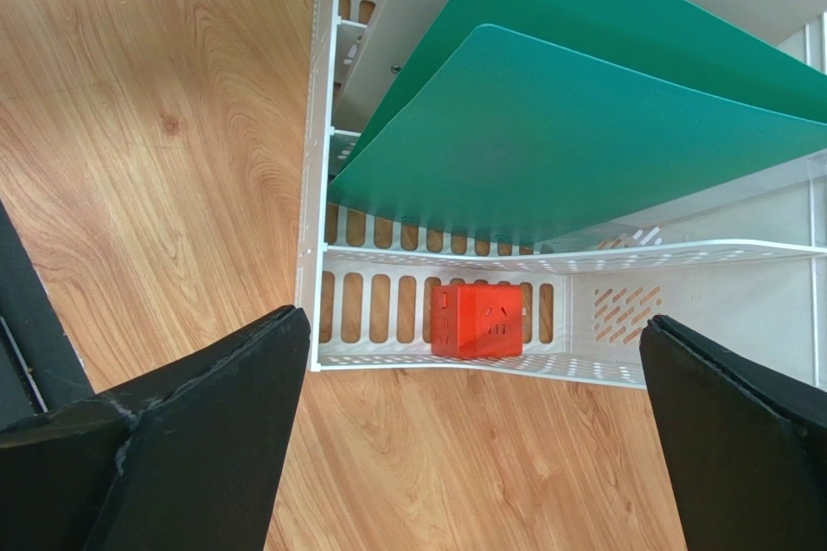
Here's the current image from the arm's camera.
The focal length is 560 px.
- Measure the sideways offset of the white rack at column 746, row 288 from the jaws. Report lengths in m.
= 0.176 to the right
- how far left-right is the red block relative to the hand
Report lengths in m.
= 0.002 to the left
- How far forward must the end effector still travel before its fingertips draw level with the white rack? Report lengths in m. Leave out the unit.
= 0.135
